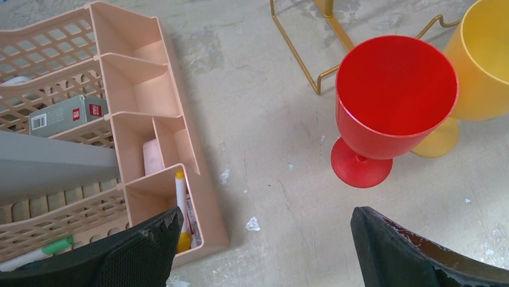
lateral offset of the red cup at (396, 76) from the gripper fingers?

The left-right offset of the red cup at (396, 76) with respect to the end effector is 100 mm right.

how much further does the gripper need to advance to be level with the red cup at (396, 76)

The axial distance from the jaws to the red cup at (396, 76) is 135 mm.

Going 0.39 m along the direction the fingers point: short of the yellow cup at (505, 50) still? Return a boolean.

false

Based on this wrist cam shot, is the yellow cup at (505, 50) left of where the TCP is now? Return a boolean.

false

